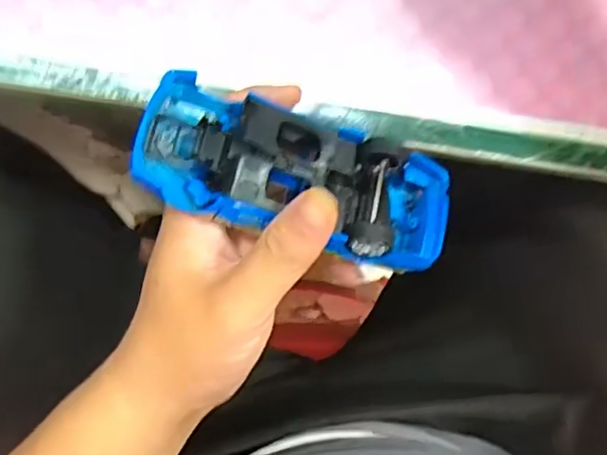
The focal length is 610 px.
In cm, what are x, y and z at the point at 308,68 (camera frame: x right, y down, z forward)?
(0.2, -8.2, 31.5)

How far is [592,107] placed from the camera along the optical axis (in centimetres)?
32.1

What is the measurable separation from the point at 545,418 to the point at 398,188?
0.198 metres

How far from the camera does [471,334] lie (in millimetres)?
475

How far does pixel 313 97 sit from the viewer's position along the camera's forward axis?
0.316m

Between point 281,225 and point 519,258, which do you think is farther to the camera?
point 519,258

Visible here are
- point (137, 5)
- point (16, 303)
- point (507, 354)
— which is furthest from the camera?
point (507, 354)

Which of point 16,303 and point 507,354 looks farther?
point 507,354

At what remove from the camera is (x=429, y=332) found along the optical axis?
1.598 ft

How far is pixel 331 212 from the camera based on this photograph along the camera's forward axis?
220mm

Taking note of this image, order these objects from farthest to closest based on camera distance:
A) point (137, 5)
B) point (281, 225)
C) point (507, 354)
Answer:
point (507, 354), point (137, 5), point (281, 225)

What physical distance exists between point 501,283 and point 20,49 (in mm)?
364

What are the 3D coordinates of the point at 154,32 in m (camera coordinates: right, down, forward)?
(-0.077, -0.100, 0.314)

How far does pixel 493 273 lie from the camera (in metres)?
0.477

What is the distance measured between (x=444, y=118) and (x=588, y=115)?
0.076 metres

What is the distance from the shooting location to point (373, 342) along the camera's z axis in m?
0.495

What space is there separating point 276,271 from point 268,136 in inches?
2.28

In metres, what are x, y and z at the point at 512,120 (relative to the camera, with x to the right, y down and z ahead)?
(0.109, -0.056, 0.319)

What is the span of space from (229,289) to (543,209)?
12.18 inches

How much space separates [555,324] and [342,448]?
18.9 cm

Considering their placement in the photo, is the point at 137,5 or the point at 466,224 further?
the point at 466,224

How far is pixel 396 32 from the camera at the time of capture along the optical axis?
1.040ft

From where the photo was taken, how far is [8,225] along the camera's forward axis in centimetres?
42.1
